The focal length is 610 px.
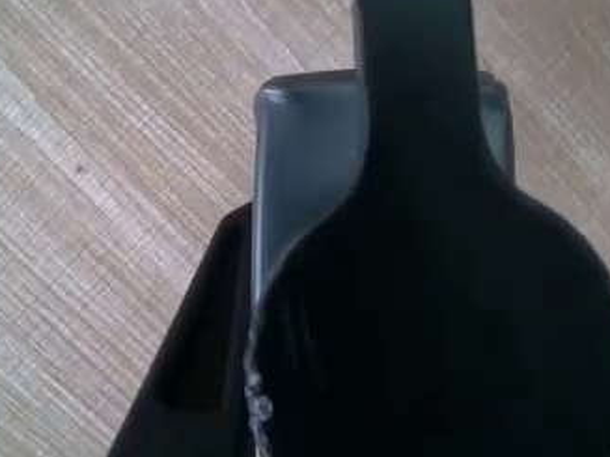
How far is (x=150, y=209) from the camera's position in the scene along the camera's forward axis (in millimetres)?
218

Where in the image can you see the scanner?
[306,150]

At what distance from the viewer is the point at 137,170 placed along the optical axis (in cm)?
21.6

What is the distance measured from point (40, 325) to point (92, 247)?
0.110 feet

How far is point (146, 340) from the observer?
0.22m

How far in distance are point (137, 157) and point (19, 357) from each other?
0.08m

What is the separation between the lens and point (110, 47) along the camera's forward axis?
0.696 feet

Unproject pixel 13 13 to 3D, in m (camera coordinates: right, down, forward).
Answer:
(-0.097, -0.072, 0.207)

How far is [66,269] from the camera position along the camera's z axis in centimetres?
21.5

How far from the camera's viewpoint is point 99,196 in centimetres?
21.5

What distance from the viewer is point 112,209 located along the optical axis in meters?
0.22

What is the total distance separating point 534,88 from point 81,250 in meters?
0.18

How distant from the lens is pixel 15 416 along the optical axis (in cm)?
21.6

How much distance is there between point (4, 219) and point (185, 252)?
6.3cm

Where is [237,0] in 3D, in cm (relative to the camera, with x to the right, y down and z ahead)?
(-2.4, -8.0, 21.8)
